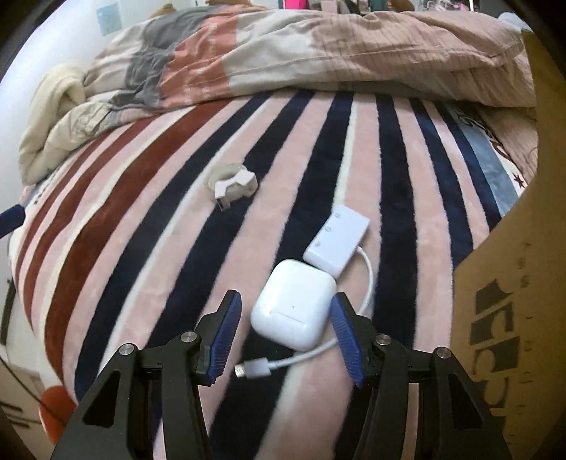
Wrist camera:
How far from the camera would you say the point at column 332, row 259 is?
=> 0.136 m
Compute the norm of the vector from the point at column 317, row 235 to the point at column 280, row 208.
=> 0.045 m
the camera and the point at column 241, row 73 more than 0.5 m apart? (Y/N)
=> N
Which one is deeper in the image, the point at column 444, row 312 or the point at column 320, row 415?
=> The point at column 444, row 312
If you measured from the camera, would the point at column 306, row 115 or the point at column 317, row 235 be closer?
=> The point at column 317, row 235
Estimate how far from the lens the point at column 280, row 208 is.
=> 0.176 m
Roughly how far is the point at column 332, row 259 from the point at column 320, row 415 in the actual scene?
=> 0.099 m
